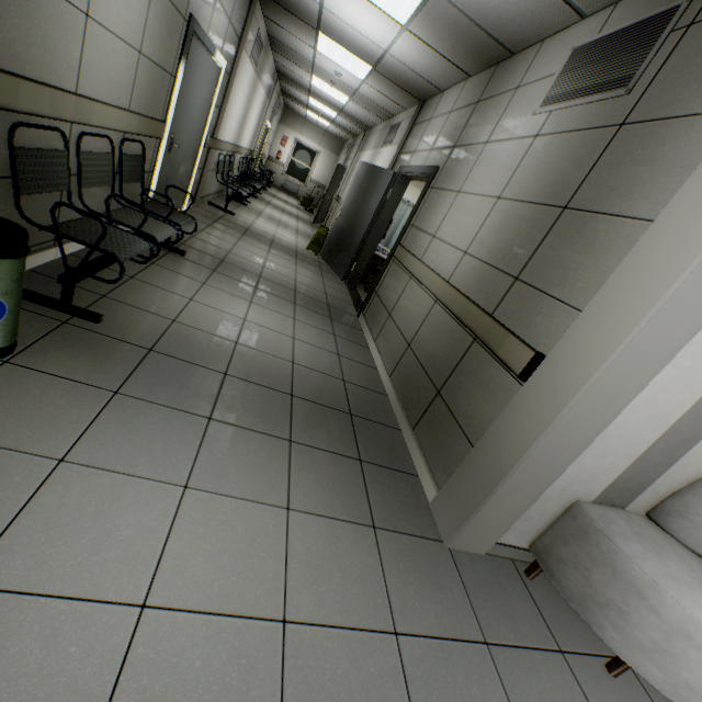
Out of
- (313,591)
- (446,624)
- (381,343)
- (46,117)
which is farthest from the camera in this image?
(381,343)

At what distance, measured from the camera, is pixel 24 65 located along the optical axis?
1847 mm

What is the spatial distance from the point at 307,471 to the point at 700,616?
6.39 feet

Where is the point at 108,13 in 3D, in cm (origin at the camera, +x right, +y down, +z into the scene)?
(-160, -223, 232)

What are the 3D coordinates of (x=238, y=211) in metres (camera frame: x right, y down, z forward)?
(-2.52, -3.13, 7.87)

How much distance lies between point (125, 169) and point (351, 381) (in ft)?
9.24

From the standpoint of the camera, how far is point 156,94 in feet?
11.1

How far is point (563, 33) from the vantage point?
113 inches

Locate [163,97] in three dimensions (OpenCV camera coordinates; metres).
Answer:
(-1.91, -2.59, 3.58)

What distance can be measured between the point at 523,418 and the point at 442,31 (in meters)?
4.21

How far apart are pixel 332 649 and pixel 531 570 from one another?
4.66ft

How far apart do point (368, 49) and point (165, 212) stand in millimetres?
4090

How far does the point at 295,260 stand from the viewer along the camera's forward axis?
6375 millimetres

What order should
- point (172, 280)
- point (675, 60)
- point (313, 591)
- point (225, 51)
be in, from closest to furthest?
point (313, 591)
point (675, 60)
point (172, 280)
point (225, 51)

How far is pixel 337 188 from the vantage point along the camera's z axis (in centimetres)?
1277

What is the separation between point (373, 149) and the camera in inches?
352

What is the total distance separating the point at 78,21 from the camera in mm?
2092

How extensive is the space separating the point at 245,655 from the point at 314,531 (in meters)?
0.59

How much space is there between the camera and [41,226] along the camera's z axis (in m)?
2.08

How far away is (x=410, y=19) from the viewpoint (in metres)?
3.87

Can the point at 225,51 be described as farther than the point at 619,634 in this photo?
Yes

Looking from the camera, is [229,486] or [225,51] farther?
[225,51]
